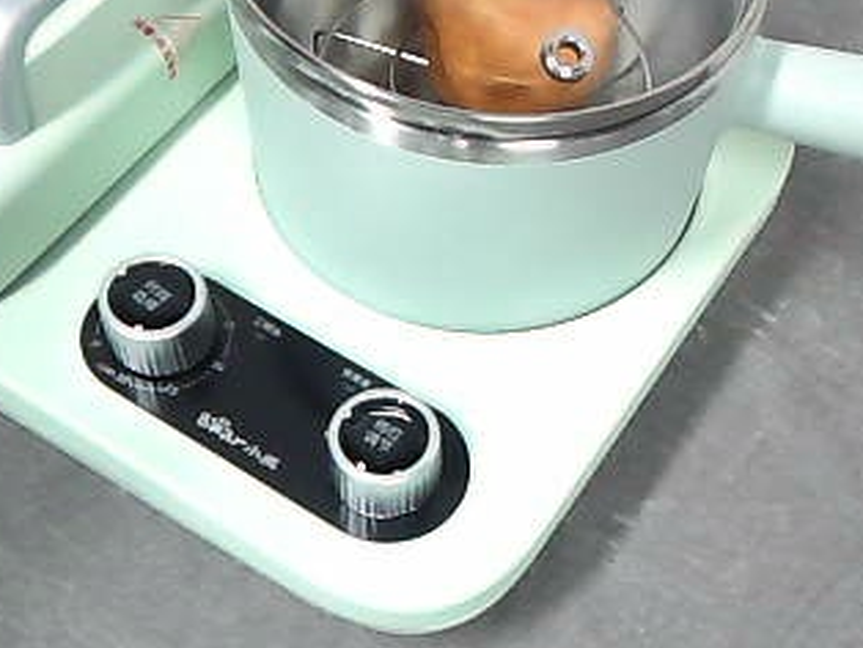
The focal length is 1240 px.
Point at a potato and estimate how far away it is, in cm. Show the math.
Position in the image: (507, 4)
Edges: (419, 1), (611, 1)
Span in the image = 611 − 419 = 192 px
Actual span ≈ 5.8 cm
Distance from the camera = focal length × actual span / span in the image = 1240 × 5.8 / 192 = 37.5 cm
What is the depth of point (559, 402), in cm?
38.5
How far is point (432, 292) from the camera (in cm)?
38.0
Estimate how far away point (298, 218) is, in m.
0.388
